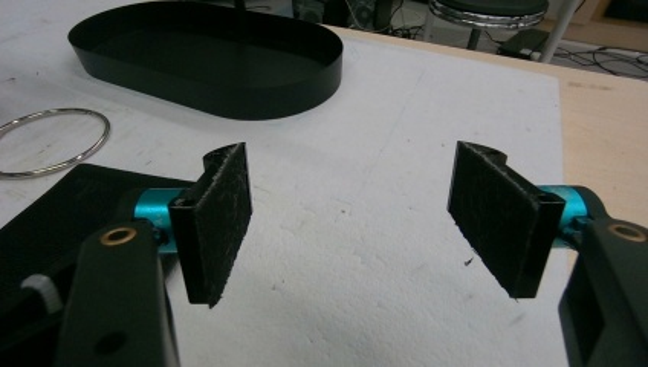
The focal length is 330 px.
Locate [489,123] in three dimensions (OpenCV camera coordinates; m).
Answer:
(0.137, -0.050, 0.270)

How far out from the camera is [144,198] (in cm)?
8.7

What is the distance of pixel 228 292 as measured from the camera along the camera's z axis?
0.166 meters

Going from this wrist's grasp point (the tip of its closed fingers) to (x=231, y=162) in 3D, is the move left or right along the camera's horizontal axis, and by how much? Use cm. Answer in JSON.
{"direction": "left", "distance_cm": 3.6}

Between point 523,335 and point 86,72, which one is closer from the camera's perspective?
point 523,335

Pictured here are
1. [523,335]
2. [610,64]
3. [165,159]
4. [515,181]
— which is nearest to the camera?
[515,181]

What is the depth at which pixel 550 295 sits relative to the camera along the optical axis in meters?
0.163

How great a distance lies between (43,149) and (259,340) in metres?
0.229

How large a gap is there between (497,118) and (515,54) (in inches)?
72.60

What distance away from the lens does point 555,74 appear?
362 mm

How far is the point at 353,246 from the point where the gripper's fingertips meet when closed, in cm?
7.8

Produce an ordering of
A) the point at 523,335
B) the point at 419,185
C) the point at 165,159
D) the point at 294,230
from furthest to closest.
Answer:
the point at 165,159 → the point at 419,185 → the point at 294,230 → the point at 523,335

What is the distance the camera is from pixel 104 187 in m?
0.192

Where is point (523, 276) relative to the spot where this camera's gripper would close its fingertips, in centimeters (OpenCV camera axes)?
(3.9, 1.4, -3.3)

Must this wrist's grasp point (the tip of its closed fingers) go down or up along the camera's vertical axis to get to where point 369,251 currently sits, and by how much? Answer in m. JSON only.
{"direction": "down", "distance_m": 0.029}

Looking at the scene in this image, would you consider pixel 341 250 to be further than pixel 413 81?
No

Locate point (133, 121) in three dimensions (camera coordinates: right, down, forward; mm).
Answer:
(-157, -52, 275)

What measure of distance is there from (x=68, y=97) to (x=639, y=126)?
1.665 ft

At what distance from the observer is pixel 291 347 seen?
147 millimetres

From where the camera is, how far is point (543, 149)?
0.805ft

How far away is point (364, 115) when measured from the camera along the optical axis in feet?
0.913

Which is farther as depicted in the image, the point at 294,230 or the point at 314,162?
the point at 314,162

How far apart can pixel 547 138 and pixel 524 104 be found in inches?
1.96

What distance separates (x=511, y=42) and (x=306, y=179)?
210.2cm

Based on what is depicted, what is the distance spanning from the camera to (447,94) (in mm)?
304

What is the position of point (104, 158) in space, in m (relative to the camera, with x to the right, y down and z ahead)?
(-0.159, -0.019, 0.241)

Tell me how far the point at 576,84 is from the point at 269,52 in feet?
1.051
